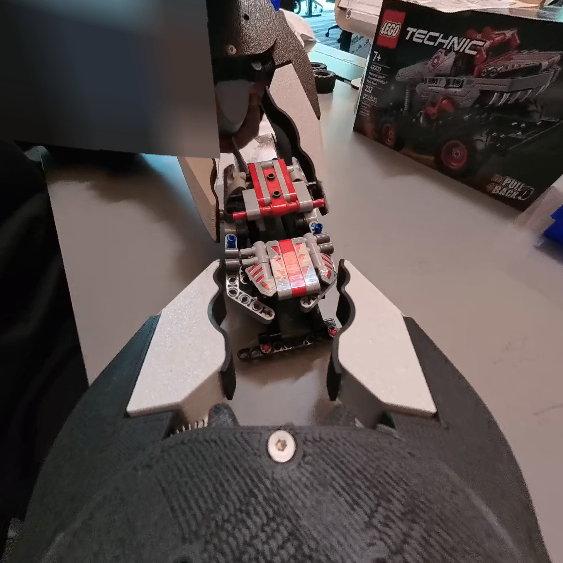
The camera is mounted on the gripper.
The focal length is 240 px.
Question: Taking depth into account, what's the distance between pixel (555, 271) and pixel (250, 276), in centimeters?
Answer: Roughly 29.1 cm.

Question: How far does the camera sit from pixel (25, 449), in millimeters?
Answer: Its depth is about 211 mm.

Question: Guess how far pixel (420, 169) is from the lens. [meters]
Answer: I'd estimate 0.323 m.

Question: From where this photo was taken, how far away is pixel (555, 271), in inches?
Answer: Roughly 8.8 in from the viewpoint.

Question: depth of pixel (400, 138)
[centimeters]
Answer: Approximately 33.6 cm.

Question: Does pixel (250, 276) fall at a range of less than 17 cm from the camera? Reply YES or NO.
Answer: YES

